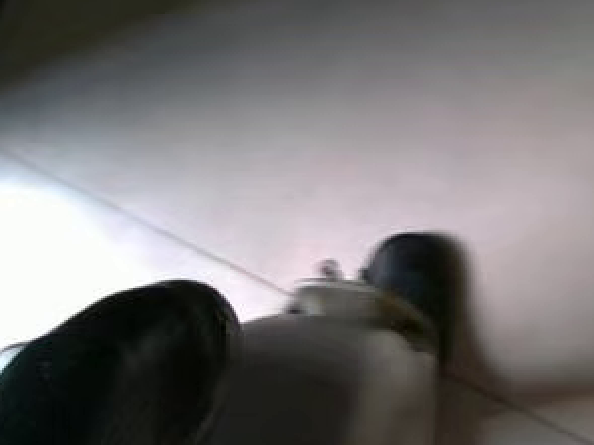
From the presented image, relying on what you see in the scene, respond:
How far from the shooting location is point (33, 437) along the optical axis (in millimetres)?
68

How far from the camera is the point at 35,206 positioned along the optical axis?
0.706 m

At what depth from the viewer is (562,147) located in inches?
23.45

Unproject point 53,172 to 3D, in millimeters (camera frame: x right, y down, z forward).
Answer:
(-195, -41, 703)

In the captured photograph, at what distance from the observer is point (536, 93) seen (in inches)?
23.59

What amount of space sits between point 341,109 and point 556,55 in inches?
6.75

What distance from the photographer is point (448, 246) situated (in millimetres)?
619

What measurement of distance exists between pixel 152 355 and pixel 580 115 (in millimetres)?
565

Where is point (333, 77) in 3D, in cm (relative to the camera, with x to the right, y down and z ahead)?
(3.0, -11.4, 64.3)

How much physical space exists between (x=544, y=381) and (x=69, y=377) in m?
0.577

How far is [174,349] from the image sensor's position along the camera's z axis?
0.292 ft

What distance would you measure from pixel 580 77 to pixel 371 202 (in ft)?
0.613

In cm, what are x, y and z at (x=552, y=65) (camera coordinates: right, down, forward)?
(19.5, -12.0, 59.6)

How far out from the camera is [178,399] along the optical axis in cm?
9.0

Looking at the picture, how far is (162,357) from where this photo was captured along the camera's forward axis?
86 millimetres

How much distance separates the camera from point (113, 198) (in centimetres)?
68.9

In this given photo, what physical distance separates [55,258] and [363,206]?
259 millimetres
